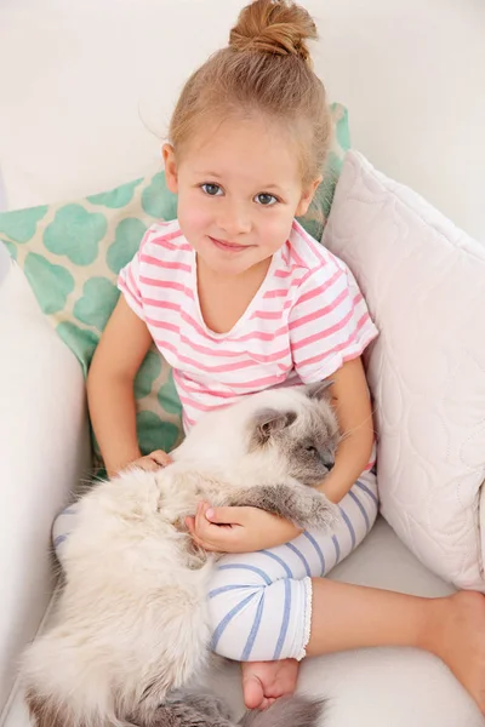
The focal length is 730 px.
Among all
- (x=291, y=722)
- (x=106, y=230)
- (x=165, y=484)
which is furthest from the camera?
(x=106, y=230)

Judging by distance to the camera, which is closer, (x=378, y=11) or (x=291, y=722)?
(x=291, y=722)

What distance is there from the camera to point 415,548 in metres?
1.07

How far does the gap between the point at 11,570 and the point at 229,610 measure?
29 centimetres

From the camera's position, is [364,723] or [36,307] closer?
[364,723]

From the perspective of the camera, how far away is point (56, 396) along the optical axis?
1.14 meters

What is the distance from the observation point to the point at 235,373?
3.75 feet

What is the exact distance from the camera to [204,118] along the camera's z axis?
95 cm

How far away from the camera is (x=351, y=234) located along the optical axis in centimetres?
116

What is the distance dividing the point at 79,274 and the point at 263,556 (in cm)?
56

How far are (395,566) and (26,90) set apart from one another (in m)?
0.96

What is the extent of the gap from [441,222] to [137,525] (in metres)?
0.62

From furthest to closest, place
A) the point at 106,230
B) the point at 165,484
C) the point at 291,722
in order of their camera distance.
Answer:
the point at 106,230
the point at 165,484
the point at 291,722

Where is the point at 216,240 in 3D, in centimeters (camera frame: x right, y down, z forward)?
(-4, -17, 100)

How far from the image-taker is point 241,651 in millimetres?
939

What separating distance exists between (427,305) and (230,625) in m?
0.50

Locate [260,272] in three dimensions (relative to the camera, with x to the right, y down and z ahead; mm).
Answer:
(27, -141, 1123)

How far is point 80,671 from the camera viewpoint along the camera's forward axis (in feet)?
2.90

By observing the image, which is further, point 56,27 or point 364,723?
point 56,27

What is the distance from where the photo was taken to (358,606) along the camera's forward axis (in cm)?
98

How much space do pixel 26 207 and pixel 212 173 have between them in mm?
448

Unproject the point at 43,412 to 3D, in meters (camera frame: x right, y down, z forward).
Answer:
(-0.30, 0.07, 1.09)

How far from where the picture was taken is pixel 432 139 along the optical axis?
1189 millimetres
